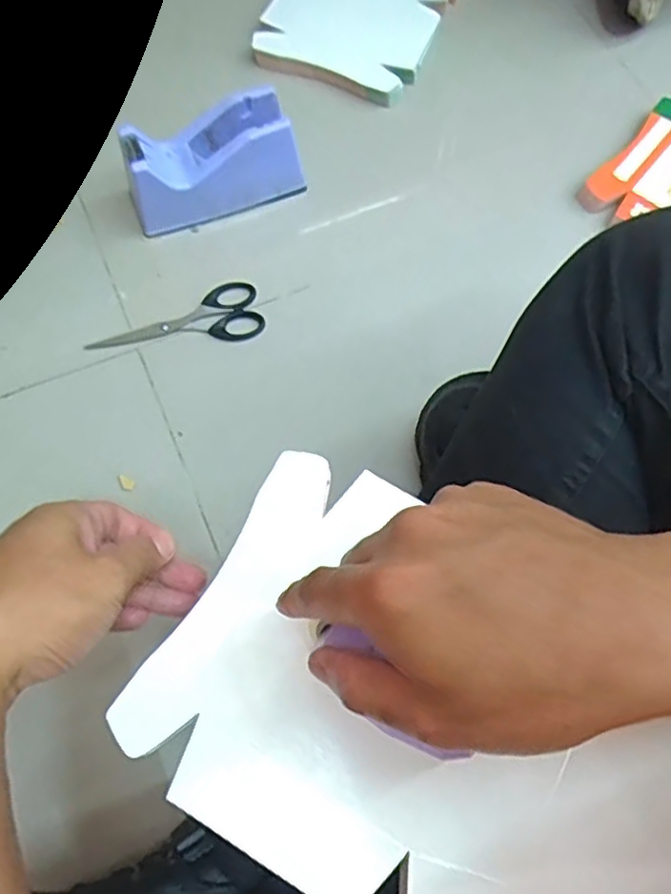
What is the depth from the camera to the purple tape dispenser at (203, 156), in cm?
61.0
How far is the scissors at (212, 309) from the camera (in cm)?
58.7
